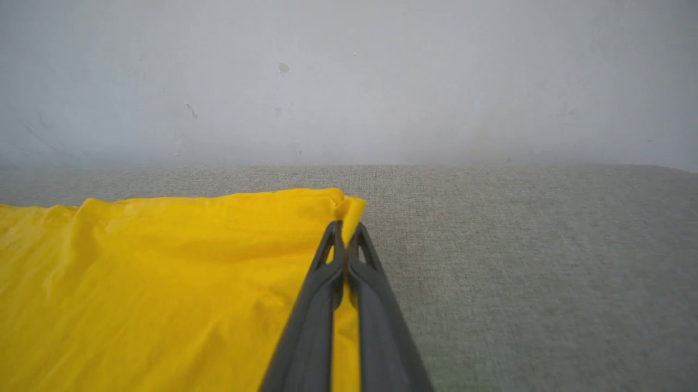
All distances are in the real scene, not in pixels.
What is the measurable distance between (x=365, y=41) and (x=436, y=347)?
0.812 ft

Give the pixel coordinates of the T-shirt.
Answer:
(164, 271)

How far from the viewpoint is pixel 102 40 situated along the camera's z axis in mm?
258

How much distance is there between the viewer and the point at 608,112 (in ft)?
0.90

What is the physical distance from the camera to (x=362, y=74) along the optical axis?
0.27 meters

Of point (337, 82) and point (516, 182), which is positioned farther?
point (337, 82)

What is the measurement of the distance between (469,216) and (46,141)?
0.56 m

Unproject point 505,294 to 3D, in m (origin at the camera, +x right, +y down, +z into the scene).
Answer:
(0.099, 0.062, 0.167)

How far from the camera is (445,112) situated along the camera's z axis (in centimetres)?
29.2

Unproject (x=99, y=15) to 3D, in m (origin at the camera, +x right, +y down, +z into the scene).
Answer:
(-0.234, -0.171, 0.241)

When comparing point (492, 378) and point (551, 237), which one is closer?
point (492, 378)

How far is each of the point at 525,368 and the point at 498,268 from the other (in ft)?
0.20

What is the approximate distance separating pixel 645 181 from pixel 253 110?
41.1cm

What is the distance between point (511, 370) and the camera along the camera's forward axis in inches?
5.33

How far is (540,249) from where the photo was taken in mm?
192

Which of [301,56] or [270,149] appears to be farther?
[270,149]

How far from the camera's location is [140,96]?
0.993ft

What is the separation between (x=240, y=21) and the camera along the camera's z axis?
9.45 inches

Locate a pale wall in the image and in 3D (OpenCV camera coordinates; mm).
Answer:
(349,82), at (2, -116, 275)
